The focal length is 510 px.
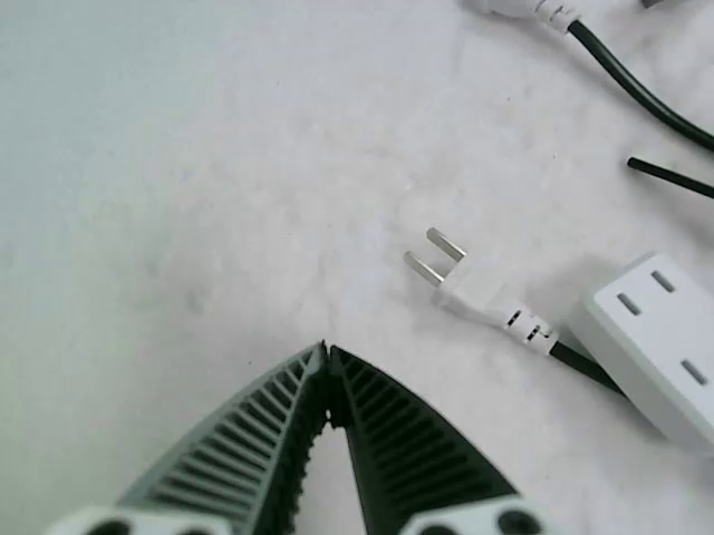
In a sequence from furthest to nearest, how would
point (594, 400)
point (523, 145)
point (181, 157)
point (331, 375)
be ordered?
point (181, 157)
point (523, 145)
point (594, 400)
point (331, 375)

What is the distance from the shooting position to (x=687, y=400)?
0.374 feet

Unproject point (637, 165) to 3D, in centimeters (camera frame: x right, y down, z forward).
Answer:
(8.5, -2.8, 14.9)

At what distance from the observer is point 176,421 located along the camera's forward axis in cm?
16.5

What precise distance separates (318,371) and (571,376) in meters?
0.073

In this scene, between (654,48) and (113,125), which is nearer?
(654,48)

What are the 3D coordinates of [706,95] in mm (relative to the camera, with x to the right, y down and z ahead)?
(108, -50, 151)

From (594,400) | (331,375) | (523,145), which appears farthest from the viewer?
(523,145)

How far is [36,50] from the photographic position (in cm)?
22.2

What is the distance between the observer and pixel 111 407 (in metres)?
0.172

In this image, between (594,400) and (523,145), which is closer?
(594,400)

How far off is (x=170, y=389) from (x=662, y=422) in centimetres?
14.2

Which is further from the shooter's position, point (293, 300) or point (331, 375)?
point (293, 300)

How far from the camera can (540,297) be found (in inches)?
5.83

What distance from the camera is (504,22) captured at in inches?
6.79

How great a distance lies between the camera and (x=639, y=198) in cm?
14.9

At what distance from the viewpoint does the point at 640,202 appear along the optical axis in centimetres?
14.9

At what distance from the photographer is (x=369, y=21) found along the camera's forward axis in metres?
0.185

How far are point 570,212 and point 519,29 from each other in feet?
0.217

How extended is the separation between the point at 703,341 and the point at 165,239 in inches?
6.45

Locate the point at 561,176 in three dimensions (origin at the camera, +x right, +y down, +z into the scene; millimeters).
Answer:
(66, -26, 156)

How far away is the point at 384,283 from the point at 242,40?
0.367ft

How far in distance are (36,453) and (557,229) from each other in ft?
0.613
